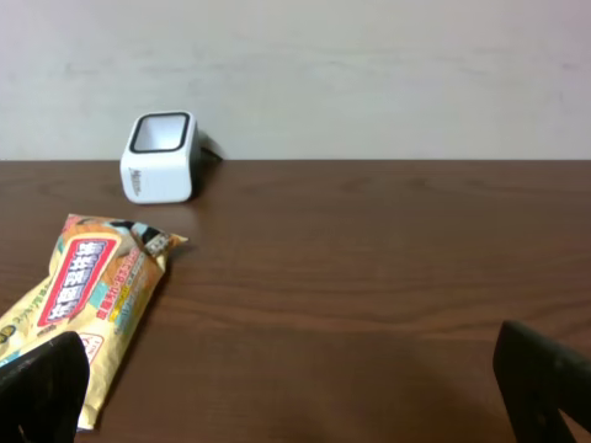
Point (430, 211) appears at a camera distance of 471 millimeters.
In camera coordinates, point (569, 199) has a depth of 476 millimeters.
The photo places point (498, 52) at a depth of 514 millimeters.
